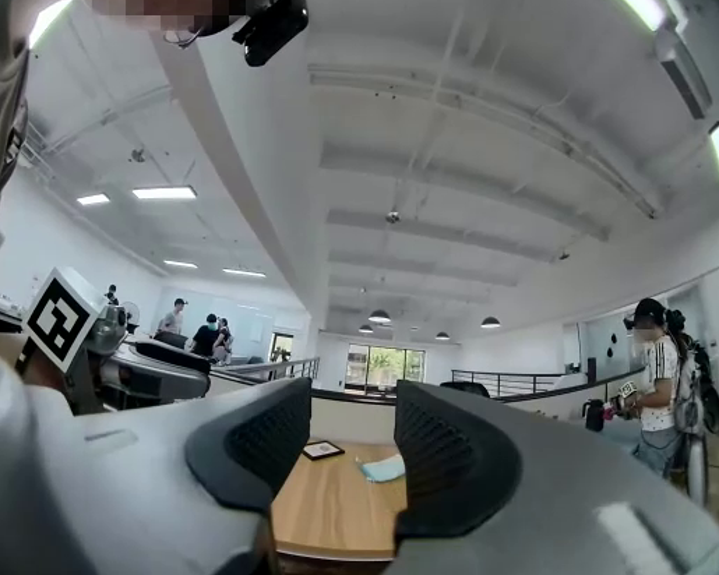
From this vantage point, how far off is the pouch located at (383, 469)? Answer: 0.75 meters.
Is the point at (427, 236) farther from the camera than the point at (374, 159), or is it the other way around? Answer: The point at (427, 236).
What's the camera depth reading for the point at (265, 307)? Answer: 5.57 meters.
Distance of the pouch located at (383, 469) relative to the point at (507, 191)? Answer: 3.66 meters.
Estimate how far from the lens the point at (212, 328) is. Answer: 3.67 meters.
For the log: distance between the point at (427, 236) and the point at (374, 159)? Answer: 1.97 meters.
Compare the point at (507, 191) with the point at (430, 141): which one is closer to the camera? Answer: The point at (430, 141).
distance camera the point at (510, 158) Answer: 2.15 meters.
